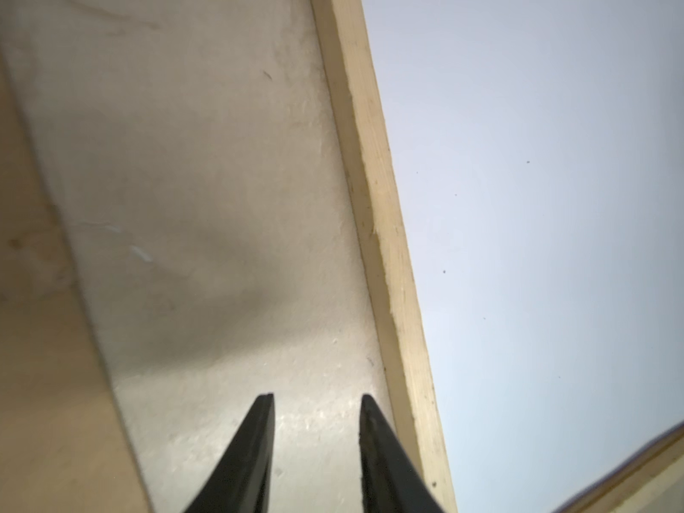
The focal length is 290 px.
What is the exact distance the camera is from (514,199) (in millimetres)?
186

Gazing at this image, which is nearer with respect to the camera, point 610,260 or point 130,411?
point 130,411

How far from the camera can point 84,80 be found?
0.102 m

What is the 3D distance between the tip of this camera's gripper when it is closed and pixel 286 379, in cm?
4.6

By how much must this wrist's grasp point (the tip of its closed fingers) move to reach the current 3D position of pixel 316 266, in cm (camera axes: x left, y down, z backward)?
(0.3, -4.4, -4.5)

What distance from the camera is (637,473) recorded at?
0.725 ft

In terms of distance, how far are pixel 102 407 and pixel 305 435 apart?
89mm

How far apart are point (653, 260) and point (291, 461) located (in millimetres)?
289

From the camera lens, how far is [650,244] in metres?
0.237

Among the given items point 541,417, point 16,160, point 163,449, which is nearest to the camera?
point 16,160

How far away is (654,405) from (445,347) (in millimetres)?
195

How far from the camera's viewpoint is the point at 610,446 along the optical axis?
222mm

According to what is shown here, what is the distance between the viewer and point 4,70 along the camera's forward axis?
93 mm

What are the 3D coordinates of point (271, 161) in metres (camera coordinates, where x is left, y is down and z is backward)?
(0.033, -0.042, -0.130)

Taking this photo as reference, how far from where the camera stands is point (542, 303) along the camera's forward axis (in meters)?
0.198

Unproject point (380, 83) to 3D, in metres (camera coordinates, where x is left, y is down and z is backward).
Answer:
(-0.019, -0.084, -0.148)

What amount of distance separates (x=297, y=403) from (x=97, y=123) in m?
0.144

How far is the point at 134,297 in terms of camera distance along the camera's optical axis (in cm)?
11.2

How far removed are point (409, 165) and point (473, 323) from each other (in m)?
0.094

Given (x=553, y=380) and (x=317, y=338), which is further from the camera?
(x=553, y=380)

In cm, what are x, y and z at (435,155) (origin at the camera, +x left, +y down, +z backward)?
(-5.1, -5.3, -16.4)

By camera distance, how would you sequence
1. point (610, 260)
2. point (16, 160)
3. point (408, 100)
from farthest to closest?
point (610, 260)
point (408, 100)
point (16, 160)

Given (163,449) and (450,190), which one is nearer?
(163,449)

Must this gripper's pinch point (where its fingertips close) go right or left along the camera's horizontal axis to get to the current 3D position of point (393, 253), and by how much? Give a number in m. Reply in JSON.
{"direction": "right", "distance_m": 0.034}

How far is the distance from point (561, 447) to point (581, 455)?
0.020 m

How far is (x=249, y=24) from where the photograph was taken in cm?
12.4

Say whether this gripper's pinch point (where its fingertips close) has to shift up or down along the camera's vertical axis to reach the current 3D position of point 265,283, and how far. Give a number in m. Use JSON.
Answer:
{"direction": "up", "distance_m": 0.037}
